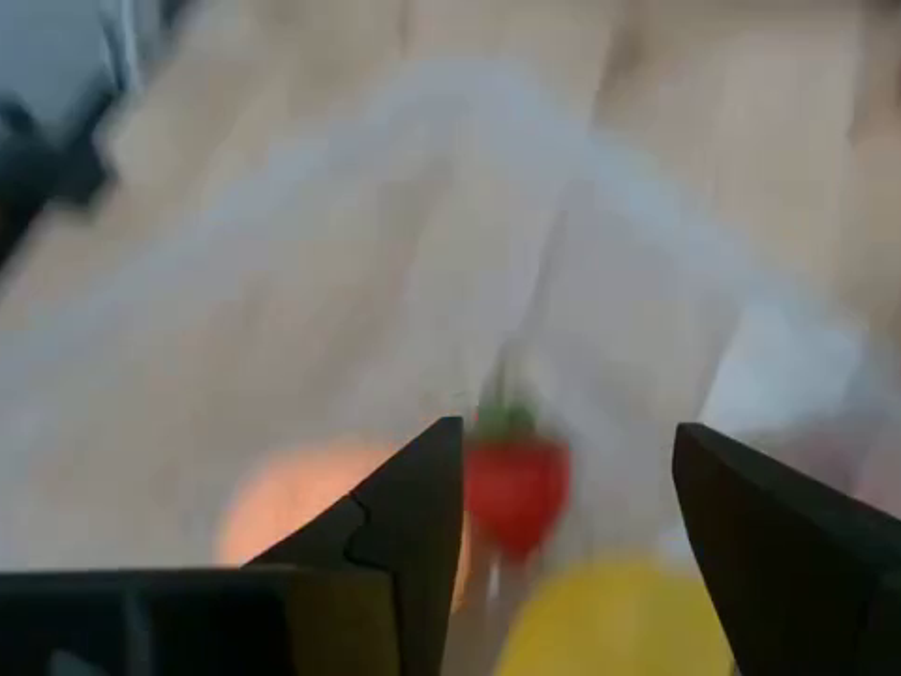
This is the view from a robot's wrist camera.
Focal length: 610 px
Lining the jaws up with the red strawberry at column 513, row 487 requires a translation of one centimetre to the left and three centimetres down.
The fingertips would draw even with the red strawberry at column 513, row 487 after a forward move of three centimetres.
